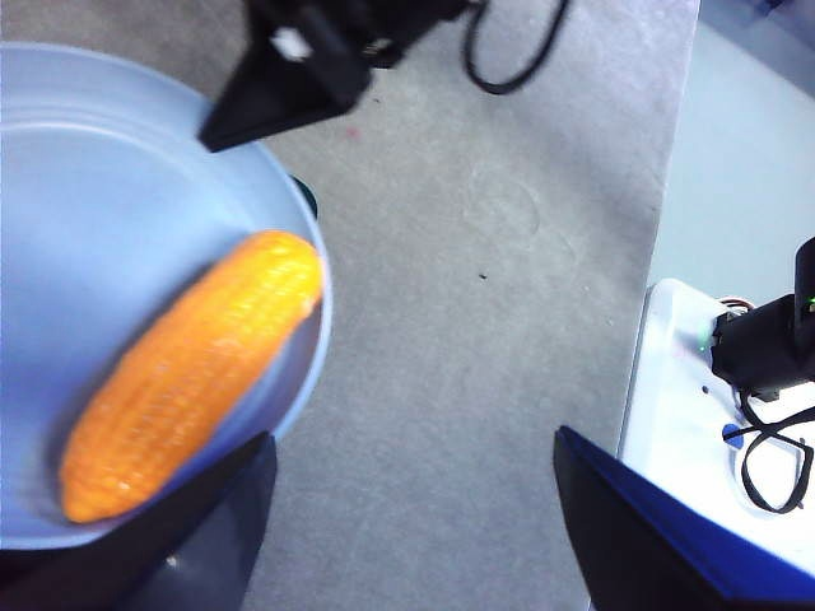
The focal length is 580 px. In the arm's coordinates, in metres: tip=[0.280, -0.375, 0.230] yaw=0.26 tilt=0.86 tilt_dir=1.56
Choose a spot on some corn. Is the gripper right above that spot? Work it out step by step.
Corn: pixel (191, 369)
Spot straight below the gripper: (305, 535)
Gap right in the image ≈ -0.060 m
Gap up in the image ≈ 0.055 m
Image right, in the arm's axes = (cos(yaw), sin(yaw)) = (cos(0.26), sin(0.26)) = (0.966, 0.257)
Image up, in the arm's axes = (-sin(yaw), cos(yaw)) = (-0.257, 0.966)
Move = gap right × image right + gap up × image up = -0.060 × (0.966, 0.257) + 0.055 × (-0.257, 0.966) = (-0.072, 0.038) m
Target = tip + move = (0.280, -0.375) + (-0.072, 0.038) = (0.208, -0.337) m
Length of the move = √((-0.072)² + 0.038²) = 0.081 m
Lined up (within 0.02 m)? 0.081 ≥ 0.02, so no
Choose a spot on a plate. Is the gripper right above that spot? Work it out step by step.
Plate: pixel (75, 190)
Spot straight below the gripper: (305, 535)
Gap right in the image ≈ -0.125 m
Gap up in the image ≈ 0.143 m
Image right, in the arm's axes = (cos(yaw), sin(yaw)) = (cos(0.26), sin(0.26)) = (0.966, 0.257)
Image up, in the arm's axes = (-sin(yaw), cos(yaw)) = (-0.257, 0.966)
Move = gap right × image right + gap up × image up = -0.125 × (0.966, 0.257) + 0.143 × (-0.257, 0.966) = (-0.158, 0.106) m
Target = tip + move = (0.280, -0.375) + (-0.158, 0.106) = (0.122, -0.269) m
Length of the move = √((-0.158)² + 0.106²) = 0.190 m
Lined up (within 0.02 m)? 0.190 ≥ 0.02, so no
